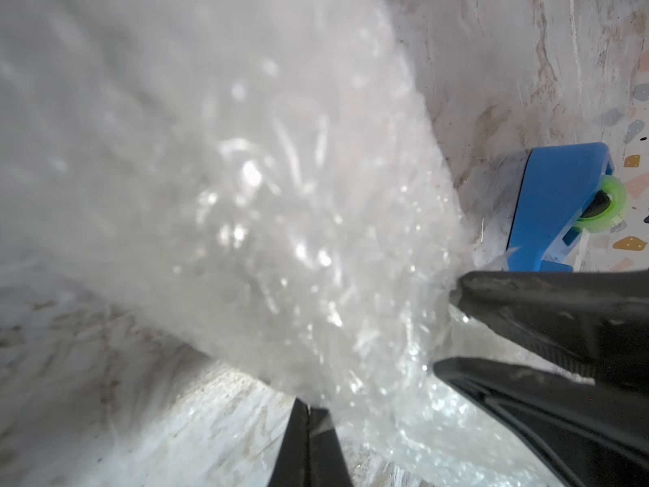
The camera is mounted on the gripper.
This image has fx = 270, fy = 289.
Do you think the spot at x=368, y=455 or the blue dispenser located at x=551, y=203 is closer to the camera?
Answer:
the spot at x=368, y=455
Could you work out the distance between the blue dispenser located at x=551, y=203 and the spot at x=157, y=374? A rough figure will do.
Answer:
approx. 31 cm
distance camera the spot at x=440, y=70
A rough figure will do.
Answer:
approx. 18 cm
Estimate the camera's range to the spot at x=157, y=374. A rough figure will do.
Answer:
approx. 9 cm
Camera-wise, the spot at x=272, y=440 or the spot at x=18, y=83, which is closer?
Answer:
the spot at x=18, y=83
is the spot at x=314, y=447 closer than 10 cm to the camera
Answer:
yep
